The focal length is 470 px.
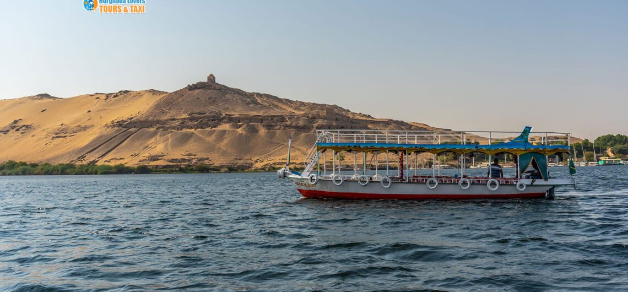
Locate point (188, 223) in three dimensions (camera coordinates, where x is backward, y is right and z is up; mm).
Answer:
(-23359, -6295, -3871)

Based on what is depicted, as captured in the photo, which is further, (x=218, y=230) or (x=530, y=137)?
(x=530, y=137)

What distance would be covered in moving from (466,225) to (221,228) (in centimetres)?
1087

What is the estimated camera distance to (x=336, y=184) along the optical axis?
30453 millimetres

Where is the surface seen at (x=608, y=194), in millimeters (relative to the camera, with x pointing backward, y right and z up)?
(-34906, 22046, -3602)

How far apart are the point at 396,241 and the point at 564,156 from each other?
23.4 m

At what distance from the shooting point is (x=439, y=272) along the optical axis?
12430mm

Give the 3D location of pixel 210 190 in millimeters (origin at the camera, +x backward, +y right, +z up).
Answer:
(-51594, -11470, -4959)

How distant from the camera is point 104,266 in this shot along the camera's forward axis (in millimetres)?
14234

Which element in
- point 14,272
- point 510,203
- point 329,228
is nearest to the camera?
point 14,272

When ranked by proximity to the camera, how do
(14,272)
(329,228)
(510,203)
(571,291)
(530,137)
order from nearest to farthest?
(571,291)
(14,272)
(329,228)
(510,203)
(530,137)

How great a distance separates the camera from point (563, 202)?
2933 cm

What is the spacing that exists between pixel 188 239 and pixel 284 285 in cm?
799

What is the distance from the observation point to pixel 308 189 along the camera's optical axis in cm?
3231

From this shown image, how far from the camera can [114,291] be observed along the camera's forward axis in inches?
453

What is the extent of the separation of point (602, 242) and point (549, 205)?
38.7ft

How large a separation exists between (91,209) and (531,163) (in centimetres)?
2998

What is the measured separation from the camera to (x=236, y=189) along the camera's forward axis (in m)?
53.6

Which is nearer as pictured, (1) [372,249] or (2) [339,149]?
(1) [372,249]

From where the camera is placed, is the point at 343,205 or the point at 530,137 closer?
the point at 343,205

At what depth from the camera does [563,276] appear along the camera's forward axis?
38.9 feet

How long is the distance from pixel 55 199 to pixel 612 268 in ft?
144

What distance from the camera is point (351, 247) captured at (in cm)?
1611
